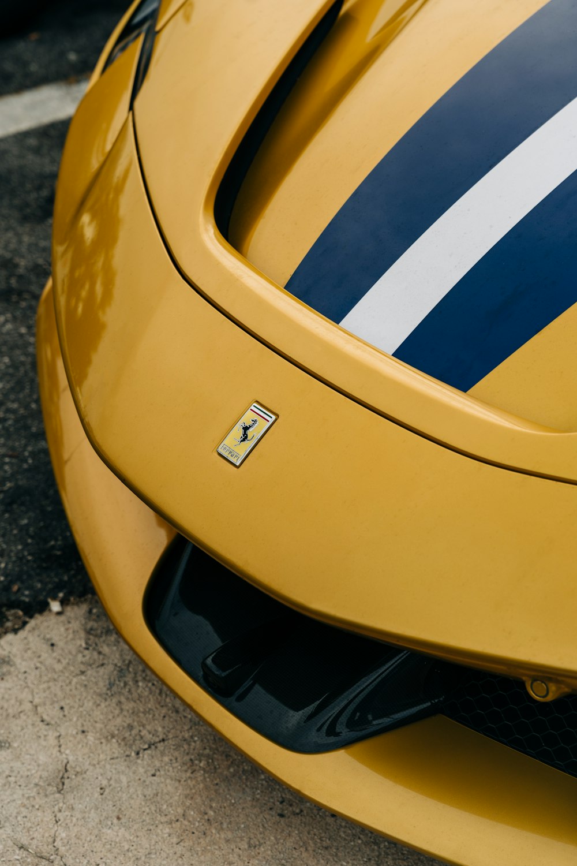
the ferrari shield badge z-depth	4.1 feet
